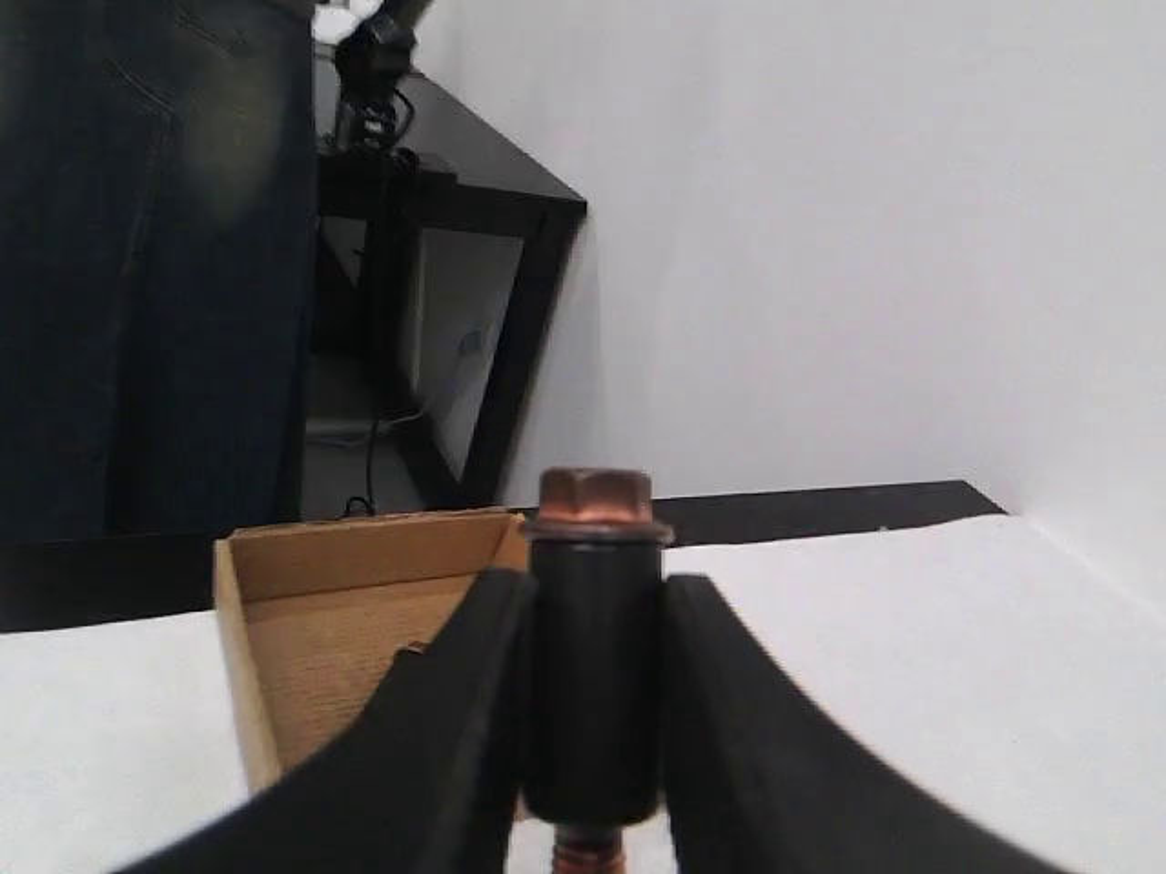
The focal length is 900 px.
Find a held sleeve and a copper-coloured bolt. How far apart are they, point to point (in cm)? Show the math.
Held sleeve: at (593, 672), depth ≈ 10.7 cm
Copper-coloured bolt: at (600, 496), depth ≈ 11.1 cm
Offset in the image plane ≈ 2.0 cm
Depth offset = 11.1 - 10.7 = 0.4 cm
Distance = √(offset in the image plane² + depth offset²) = √(2.0² + 0.4²) = 2.0 cm
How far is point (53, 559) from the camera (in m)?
0.422
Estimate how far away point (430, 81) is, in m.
1.832
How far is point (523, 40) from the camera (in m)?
1.489
